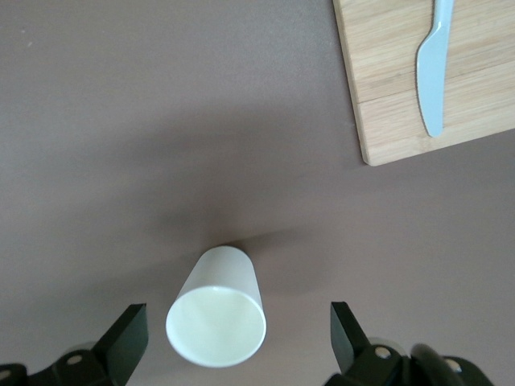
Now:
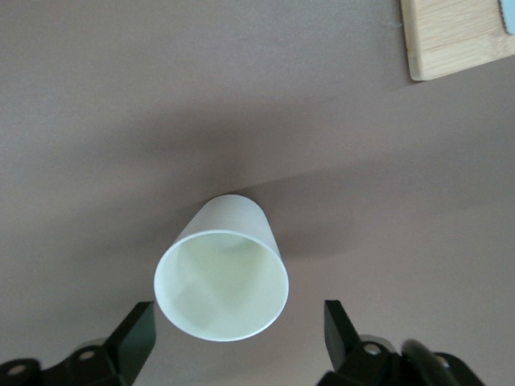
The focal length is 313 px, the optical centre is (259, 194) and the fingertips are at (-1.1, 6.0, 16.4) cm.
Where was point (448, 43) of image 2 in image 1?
[387, 141]
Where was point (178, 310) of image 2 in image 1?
[181, 341]
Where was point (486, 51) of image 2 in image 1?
[416, 147]
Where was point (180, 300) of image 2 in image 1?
[183, 333]
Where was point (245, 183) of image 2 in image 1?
[236, 237]
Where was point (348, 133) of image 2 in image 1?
[316, 201]
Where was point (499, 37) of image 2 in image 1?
[424, 138]
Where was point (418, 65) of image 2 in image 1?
[367, 155]
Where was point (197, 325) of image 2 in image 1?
[195, 352]
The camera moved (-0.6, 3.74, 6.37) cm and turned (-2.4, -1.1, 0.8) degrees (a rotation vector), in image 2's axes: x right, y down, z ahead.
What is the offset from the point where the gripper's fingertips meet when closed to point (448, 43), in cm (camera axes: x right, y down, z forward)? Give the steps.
In image 1: (387, 141)
Lens distortion: small
Corrected for the turn = (387, 141) rotated by (2.4, 1.1, -0.8) degrees = (394, 125)
Disparity in y = 125 - 43 = 82 px
Pixels from centre = 125 - 194 = -69 px
Depth = (focal length × move down - pixels from centre × move ahead) / disparity = (313 × 3.74 - (-69) × 6.37) / 82 = (1170.62 - (-439.53)) / 82 = 1610.15 / 82 = 19.6 cm
Right of the camera ≈ 12.0 cm
Down from the camera ≈ -9.6 cm
Offset = (right, down, depth) - fingertips = (12.0, -9.6, 19.6) - (-1.1, 6.0, 16.4) = (13.1, -15.6, 3.2) cm
Would closing now pinch that exact spot? no
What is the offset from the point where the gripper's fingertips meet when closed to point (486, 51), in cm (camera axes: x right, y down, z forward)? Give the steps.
In image 1: (416, 147)
Lens distortion: small
Corrected for the turn = (416, 147) rotated by (2.4, 1.1, -0.8) degrees = (424, 131)
Disparity in y = 131 - 51 = 80 px
Pixels from centre = 131 - 194 = -63 px
Depth = (focal length × move down - pixels from centre × move ahead) / disparity = (313 × 3.74 - (-63) × 6.37) / 80 = (1170.62 - (-401.31)) / 80 = 1571.93 / 80 = 19.6 cm
Right of the camera ≈ 14.4 cm
Down from the camera ≈ -9.1 cm
Offset = (right, down, depth) - fingertips = (14.4, -9.1, 19.6) - (-1.1, 6.0, 16.4) = (15.5, -15.1, 3.2) cm
Would closing now pinch that exact spot? no
